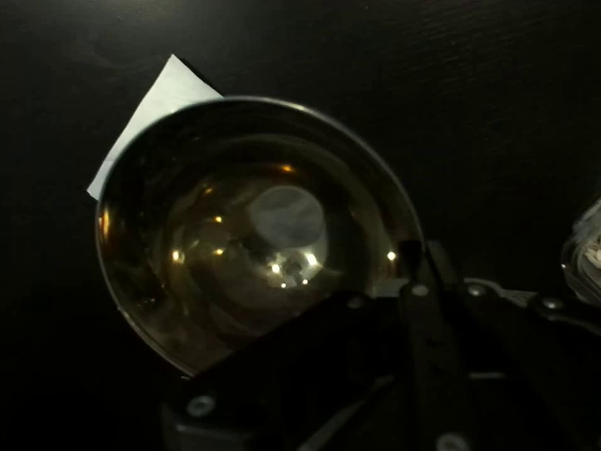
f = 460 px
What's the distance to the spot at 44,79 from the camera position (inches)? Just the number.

18

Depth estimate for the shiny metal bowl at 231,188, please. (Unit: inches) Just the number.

8

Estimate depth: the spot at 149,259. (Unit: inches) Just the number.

8

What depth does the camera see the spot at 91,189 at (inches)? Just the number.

19

